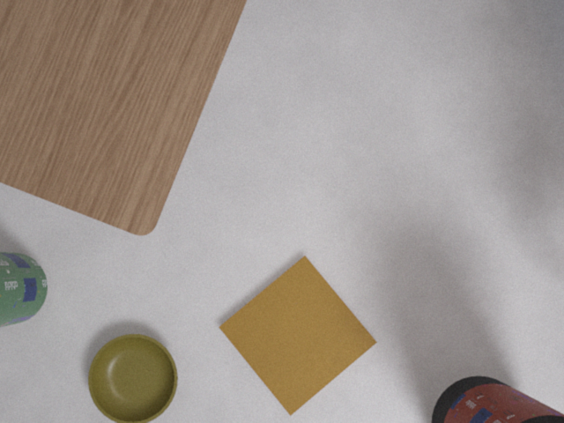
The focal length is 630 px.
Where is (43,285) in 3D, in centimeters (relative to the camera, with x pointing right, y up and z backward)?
(-21.4, -6.7, -57.1)

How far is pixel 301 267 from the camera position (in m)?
0.579

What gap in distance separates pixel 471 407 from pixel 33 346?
387mm

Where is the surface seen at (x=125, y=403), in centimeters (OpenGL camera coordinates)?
(-14.1, -17.3, -57.2)

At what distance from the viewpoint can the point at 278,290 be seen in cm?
57.7

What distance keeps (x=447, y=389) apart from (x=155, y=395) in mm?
264

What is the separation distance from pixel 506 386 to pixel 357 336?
13.1 cm

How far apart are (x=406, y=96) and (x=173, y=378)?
1.108 ft

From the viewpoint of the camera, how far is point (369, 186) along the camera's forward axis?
0.595 meters

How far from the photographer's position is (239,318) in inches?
22.65

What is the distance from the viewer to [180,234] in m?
0.591

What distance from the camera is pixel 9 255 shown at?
0.543 metres

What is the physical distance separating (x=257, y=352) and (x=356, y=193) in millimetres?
172

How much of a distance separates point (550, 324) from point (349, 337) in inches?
7.33

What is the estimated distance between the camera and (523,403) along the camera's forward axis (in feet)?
1.519

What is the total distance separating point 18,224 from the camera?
59.2 centimetres

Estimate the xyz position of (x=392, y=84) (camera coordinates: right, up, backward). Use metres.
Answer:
(0.105, 0.121, -0.603)

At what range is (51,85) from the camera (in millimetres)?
601
